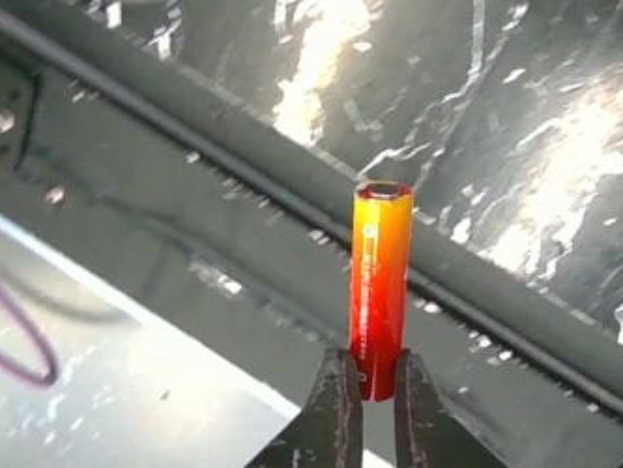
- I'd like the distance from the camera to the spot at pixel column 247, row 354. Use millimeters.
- 476 mm, roughly.
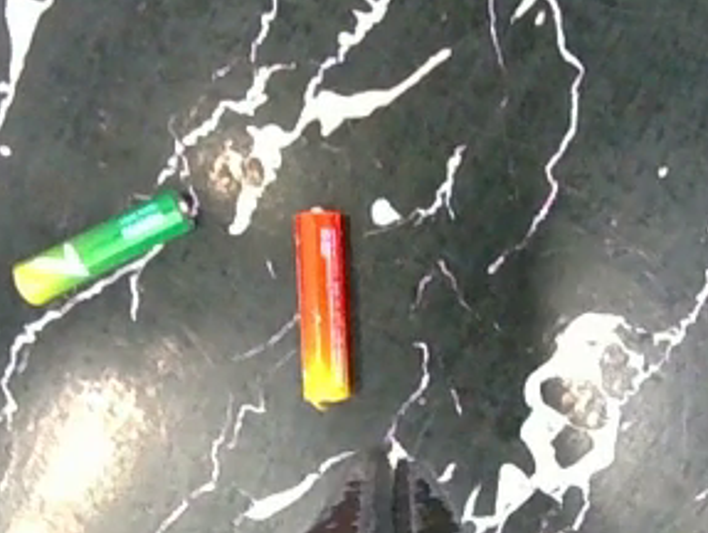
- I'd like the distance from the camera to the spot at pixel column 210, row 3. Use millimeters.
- 231 mm, roughly.
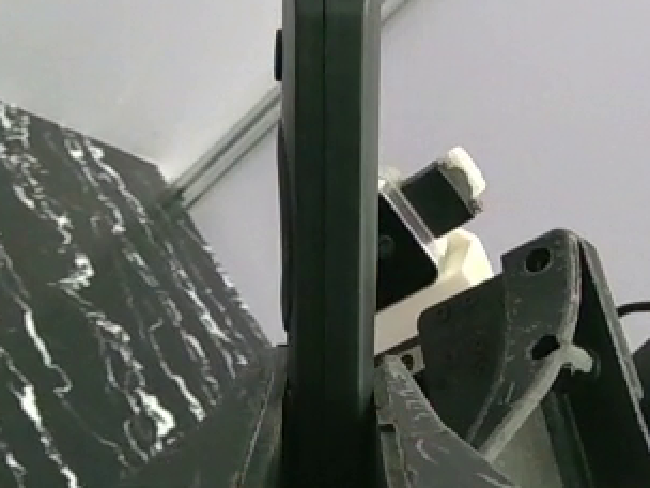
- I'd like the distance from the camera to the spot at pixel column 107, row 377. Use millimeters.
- 610 mm, roughly.
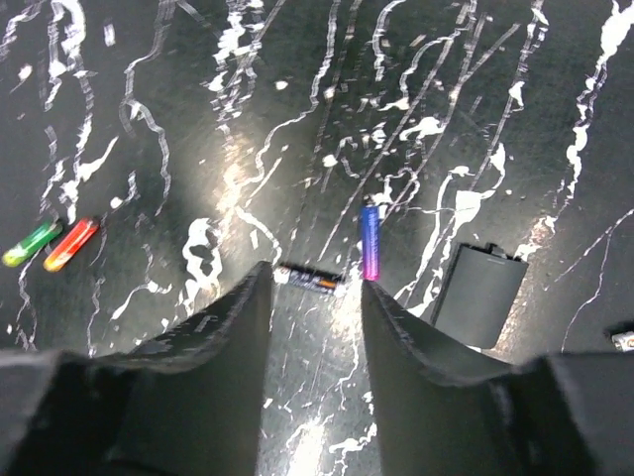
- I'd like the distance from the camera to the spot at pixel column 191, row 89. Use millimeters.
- 218 mm, roughly.
